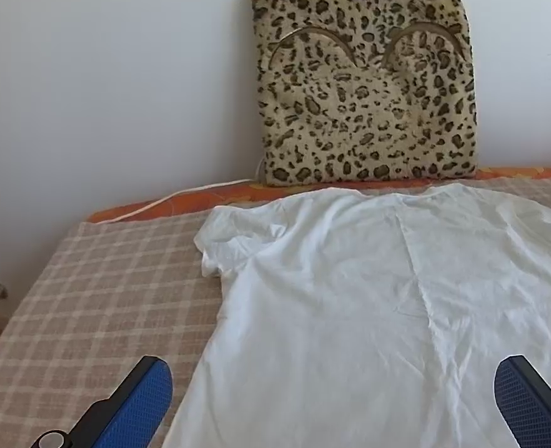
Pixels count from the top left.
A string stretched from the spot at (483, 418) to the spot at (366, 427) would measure 3.5 in.
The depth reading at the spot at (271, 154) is 24.7 in.
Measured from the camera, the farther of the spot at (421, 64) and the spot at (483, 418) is the spot at (421, 64).
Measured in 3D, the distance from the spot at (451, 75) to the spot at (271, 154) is 12.9 in.
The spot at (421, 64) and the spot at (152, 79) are 18.5 in apart.
